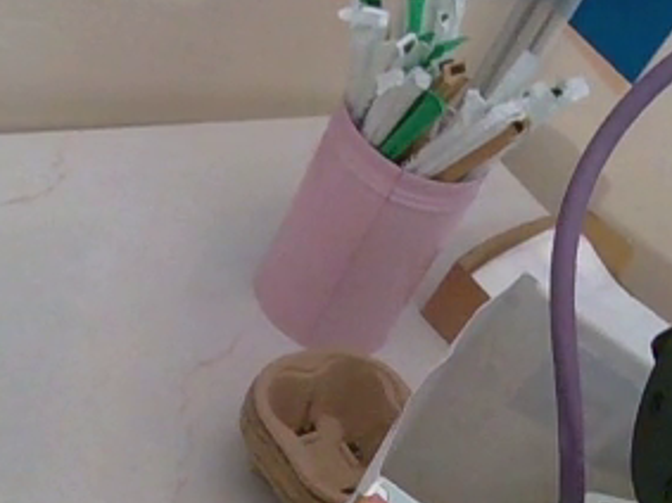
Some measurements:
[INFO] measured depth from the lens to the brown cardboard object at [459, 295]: 69.0 cm
